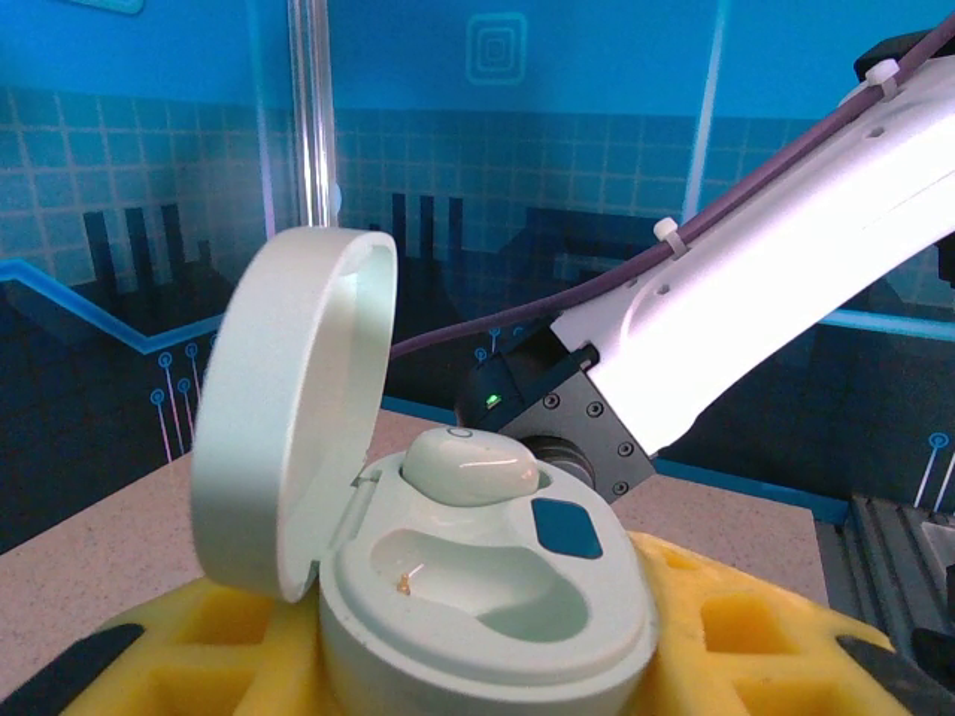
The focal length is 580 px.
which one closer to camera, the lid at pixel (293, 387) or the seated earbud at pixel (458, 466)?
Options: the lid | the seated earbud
the lid
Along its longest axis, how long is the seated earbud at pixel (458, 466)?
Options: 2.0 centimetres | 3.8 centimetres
2.0 centimetres
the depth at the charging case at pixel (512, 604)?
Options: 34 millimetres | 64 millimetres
64 millimetres
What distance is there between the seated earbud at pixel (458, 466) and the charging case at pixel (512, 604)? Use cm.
2.1 centimetres
